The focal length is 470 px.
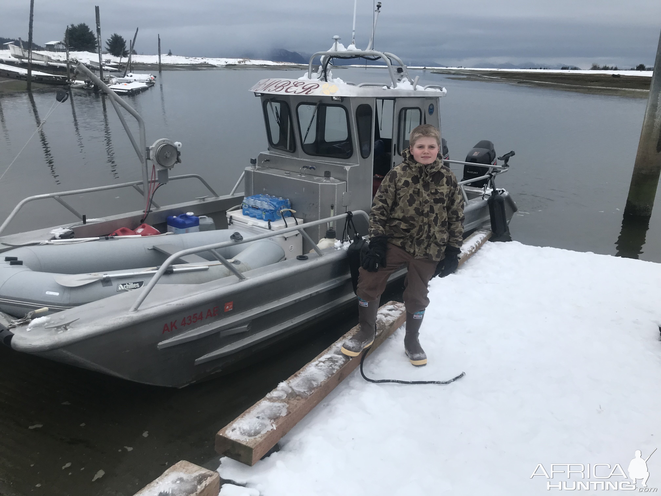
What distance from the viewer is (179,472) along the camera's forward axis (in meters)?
2.33

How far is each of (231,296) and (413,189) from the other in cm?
164

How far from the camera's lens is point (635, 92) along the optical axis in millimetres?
42469

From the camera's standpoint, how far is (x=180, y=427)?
3.63m

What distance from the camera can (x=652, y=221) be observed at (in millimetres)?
10414

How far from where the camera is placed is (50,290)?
345 cm

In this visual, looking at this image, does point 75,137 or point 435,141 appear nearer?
point 435,141

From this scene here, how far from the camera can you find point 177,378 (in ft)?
12.0

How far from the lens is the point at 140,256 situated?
4316 millimetres

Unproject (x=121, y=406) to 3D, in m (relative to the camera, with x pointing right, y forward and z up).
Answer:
(-1.67, 3.78, -1.26)

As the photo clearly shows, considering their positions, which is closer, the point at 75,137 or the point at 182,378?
the point at 182,378

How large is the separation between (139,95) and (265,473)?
1449 inches

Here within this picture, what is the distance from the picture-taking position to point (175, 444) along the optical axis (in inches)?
137

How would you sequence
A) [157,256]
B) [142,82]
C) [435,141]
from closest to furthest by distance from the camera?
[435,141] → [157,256] → [142,82]

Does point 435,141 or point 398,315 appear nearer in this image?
point 435,141

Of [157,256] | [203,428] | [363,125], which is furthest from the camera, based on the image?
[363,125]

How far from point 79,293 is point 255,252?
1483 mm

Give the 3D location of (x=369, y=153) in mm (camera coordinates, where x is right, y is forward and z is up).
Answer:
(442, 5363, 1073)

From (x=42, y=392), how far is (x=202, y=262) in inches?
65.5

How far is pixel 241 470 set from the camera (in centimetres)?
255

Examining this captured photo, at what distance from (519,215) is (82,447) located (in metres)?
9.59

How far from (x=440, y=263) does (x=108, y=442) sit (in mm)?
2737

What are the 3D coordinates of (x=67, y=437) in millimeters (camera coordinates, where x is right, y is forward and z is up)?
(-1916, 3457, -1380)
